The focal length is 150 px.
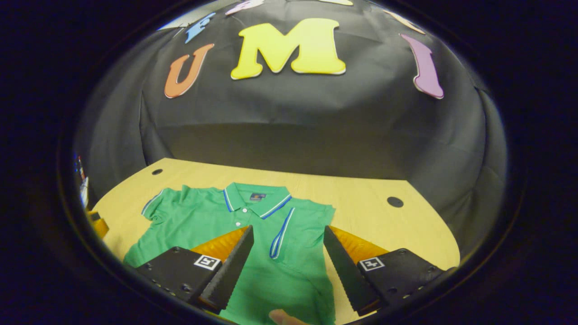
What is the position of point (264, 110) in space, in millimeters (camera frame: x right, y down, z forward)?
(-72, -180, 378)

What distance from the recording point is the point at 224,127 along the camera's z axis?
16.58 inches

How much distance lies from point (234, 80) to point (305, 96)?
23.4 cm

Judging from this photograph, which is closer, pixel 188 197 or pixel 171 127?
pixel 188 197

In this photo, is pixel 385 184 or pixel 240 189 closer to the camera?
pixel 240 189

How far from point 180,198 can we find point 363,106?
0.548 meters

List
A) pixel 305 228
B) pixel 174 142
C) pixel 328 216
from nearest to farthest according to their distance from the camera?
1. pixel 305 228
2. pixel 328 216
3. pixel 174 142

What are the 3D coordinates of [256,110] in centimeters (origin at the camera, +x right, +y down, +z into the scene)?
(-9.6, -18.4, 38.3)

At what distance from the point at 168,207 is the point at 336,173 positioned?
1.636ft

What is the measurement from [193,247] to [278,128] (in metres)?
0.384

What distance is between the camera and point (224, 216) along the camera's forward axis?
0.859 ft

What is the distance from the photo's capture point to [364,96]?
306 mm

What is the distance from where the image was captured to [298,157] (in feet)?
1.458

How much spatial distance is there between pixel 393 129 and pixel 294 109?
0.966 ft

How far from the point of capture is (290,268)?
0.167 m

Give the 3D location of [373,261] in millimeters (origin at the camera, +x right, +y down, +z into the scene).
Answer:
(53, 68, 62)

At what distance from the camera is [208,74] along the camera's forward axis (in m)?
0.357

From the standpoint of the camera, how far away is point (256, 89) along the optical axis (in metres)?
0.358

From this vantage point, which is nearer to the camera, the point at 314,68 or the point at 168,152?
the point at 314,68

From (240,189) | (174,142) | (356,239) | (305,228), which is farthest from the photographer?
(174,142)

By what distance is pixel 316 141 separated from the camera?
1.319 feet

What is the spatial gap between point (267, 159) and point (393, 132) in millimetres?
404

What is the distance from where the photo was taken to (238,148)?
45.6 cm
